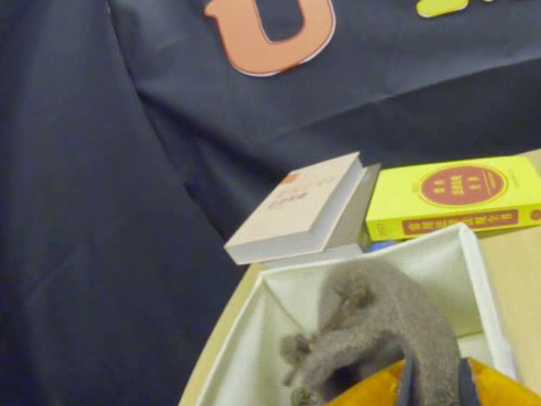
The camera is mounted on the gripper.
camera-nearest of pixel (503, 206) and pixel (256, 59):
pixel (503, 206)
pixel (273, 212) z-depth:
23 in
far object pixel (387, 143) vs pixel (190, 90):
pixel (190, 90)
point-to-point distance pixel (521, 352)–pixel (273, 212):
17 in
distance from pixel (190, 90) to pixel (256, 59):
9 in
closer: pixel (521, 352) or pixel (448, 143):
pixel (521, 352)
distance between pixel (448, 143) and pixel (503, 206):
16 in
